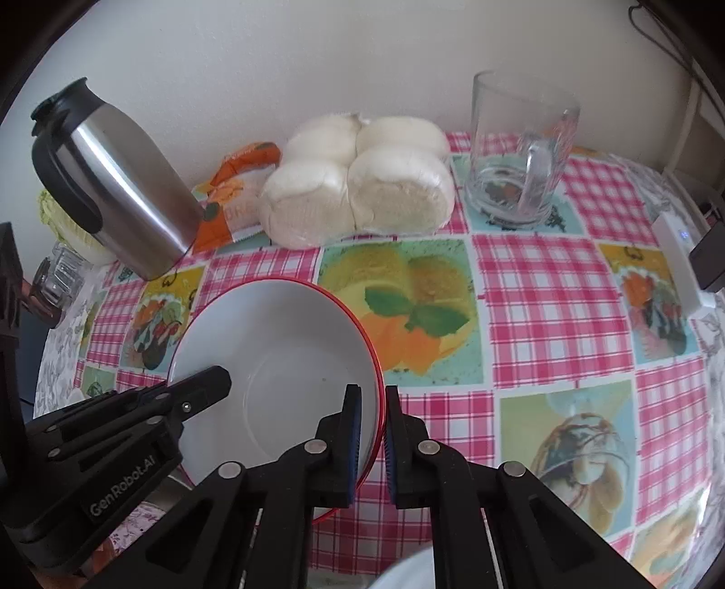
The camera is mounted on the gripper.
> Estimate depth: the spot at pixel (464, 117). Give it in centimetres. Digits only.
28.5
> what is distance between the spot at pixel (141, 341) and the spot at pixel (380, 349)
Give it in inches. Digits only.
10.1
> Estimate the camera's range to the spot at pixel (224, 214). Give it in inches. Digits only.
8.8
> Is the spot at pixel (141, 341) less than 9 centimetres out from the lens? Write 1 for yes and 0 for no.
0
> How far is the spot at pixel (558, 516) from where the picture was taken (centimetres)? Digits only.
4.3
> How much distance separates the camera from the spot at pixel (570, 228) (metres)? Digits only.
0.194
